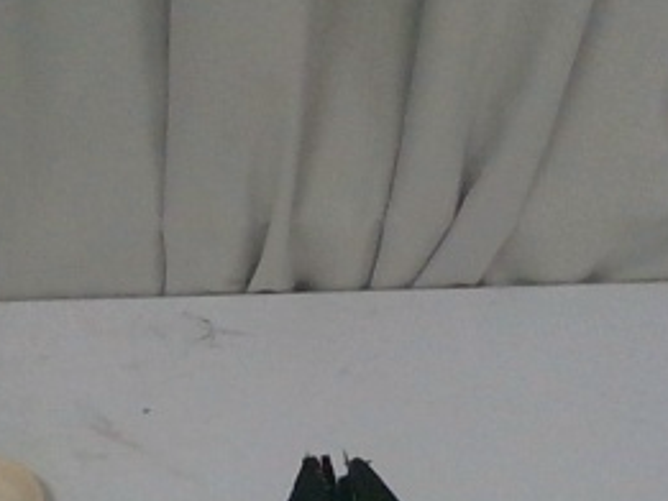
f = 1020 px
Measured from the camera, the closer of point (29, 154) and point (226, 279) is point (29, 154).
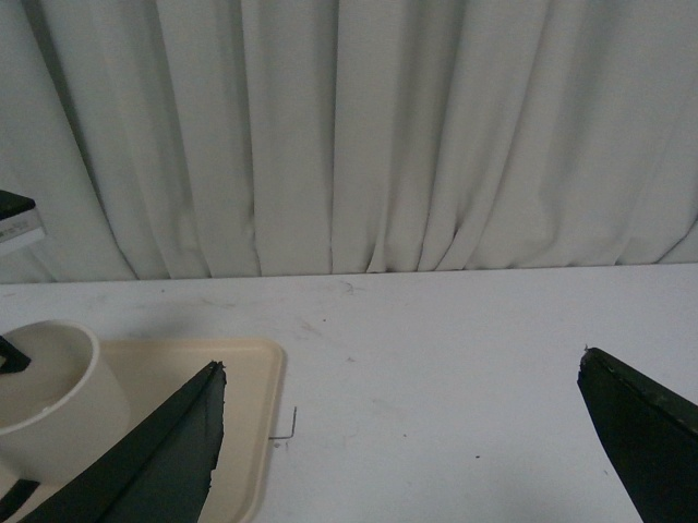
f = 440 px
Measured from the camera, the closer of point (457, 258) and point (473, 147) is point (473, 147).
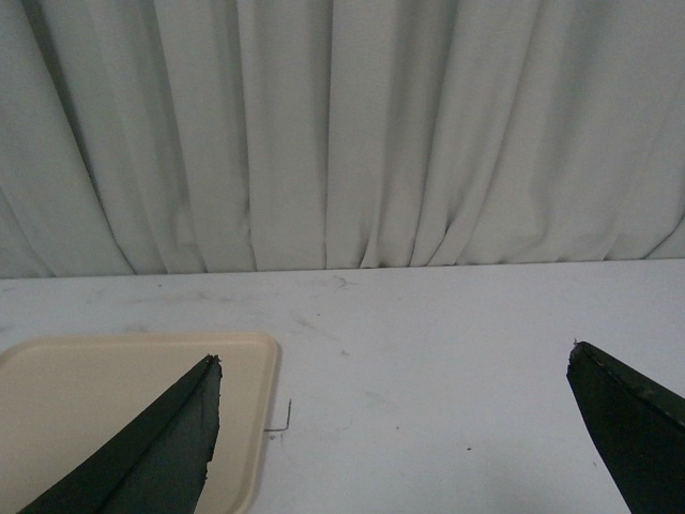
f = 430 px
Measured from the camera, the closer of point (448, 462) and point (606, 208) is point (448, 462).
